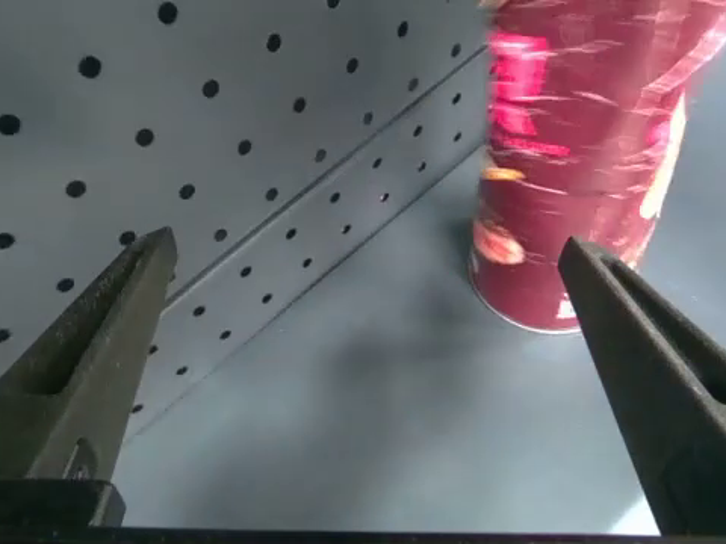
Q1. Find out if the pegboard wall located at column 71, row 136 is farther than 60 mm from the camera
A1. yes

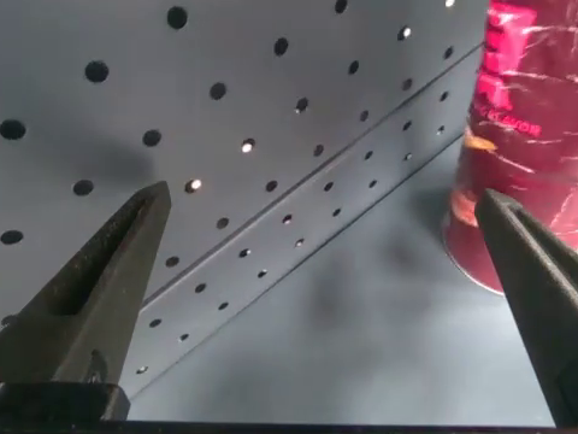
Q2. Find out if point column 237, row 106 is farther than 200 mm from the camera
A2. no

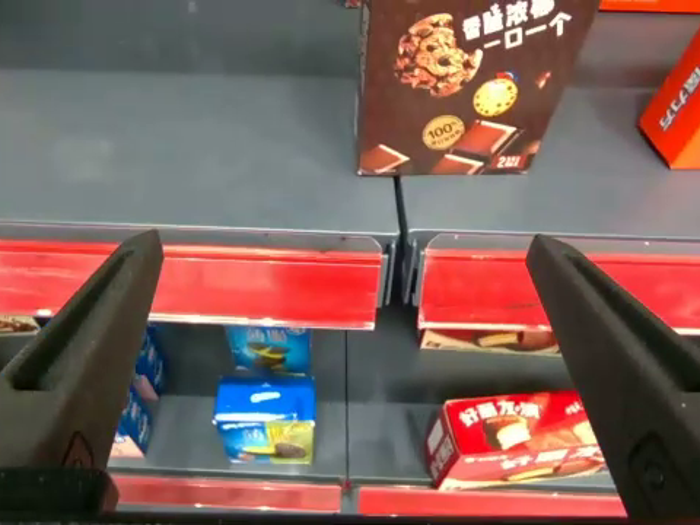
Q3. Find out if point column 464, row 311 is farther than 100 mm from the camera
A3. yes

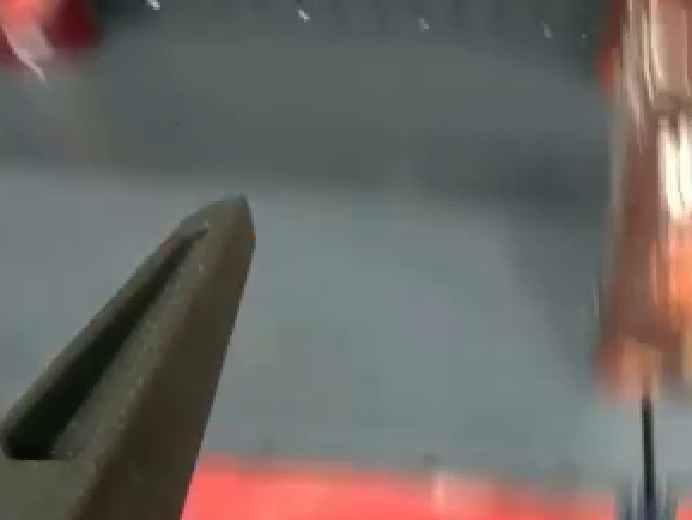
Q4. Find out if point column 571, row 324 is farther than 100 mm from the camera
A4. yes

